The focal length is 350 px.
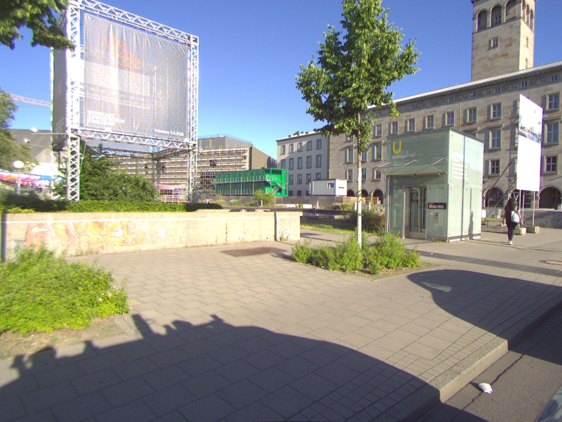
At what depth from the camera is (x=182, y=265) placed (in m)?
7.08

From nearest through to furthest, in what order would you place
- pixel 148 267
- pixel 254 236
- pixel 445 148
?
1. pixel 148 267
2. pixel 254 236
3. pixel 445 148

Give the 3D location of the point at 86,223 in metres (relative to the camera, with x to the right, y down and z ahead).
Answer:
(-4.38, 0.28, 8.08)

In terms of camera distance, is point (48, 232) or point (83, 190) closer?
point (48, 232)

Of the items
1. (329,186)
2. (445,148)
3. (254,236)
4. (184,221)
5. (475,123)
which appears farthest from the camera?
(329,186)

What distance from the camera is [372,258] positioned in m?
7.47

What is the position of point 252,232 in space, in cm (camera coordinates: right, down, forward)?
(-87, 66, 1094)

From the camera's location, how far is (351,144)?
73.0 metres

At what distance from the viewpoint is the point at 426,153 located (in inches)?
536

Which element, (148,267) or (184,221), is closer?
(148,267)

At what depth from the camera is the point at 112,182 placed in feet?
50.4

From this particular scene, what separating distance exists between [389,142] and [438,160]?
2.42 m

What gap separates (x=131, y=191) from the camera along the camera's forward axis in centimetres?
1516

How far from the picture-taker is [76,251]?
799 centimetres

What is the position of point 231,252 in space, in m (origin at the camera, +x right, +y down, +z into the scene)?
(-1.23, 1.00, 8.77)

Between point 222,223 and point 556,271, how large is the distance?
8.31 m

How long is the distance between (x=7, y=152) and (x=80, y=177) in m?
62.1

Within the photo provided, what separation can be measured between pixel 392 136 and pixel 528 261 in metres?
7.82

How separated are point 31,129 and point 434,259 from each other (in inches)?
584

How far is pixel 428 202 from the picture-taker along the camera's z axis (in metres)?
13.6

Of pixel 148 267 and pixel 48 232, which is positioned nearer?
pixel 148 267

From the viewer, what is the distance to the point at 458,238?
534 inches

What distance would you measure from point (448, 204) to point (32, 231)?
502 inches
